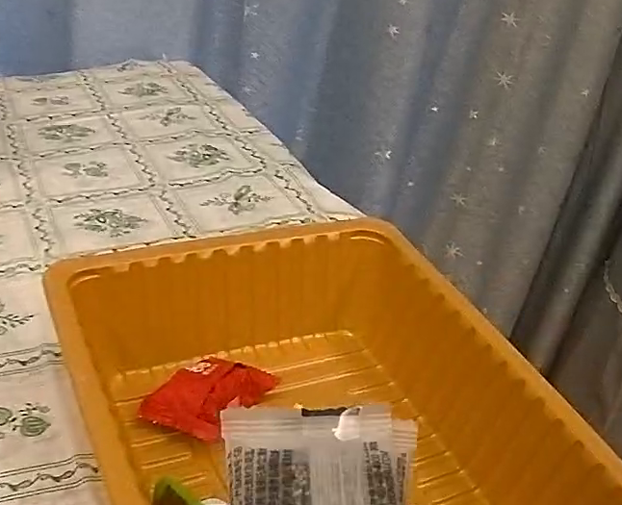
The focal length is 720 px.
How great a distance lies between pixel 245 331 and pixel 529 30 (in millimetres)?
983

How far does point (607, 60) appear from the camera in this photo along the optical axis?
3.931ft

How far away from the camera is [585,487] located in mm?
299

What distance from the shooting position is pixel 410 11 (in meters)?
0.948

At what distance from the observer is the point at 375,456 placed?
15.3cm

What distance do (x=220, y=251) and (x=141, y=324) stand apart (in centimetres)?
6.0

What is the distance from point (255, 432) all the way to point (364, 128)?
0.931 meters

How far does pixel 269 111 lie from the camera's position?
1.061 m

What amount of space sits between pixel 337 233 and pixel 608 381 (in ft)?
3.592

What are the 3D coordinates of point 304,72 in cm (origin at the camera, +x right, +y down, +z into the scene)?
(-1.0, -26.8, 104.8)

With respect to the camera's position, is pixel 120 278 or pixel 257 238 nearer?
pixel 120 278

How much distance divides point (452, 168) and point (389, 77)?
38.2 centimetres

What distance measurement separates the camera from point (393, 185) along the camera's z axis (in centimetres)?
113.8

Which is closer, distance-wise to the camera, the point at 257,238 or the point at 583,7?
the point at 257,238

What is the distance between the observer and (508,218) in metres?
1.377

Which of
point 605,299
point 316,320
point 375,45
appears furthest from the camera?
point 605,299

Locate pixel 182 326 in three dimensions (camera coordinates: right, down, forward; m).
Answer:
(-0.072, 0.041, 0.399)

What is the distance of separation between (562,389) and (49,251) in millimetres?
1250

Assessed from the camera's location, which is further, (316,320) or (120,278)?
(316,320)

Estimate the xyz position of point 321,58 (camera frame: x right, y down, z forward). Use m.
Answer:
(0.014, -0.289, 1.041)

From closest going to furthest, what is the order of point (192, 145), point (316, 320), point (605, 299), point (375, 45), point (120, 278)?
point (120, 278)
point (316, 320)
point (192, 145)
point (375, 45)
point (605, 299)

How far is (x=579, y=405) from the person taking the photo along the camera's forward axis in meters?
1.402

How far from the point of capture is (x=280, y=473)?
149 mm
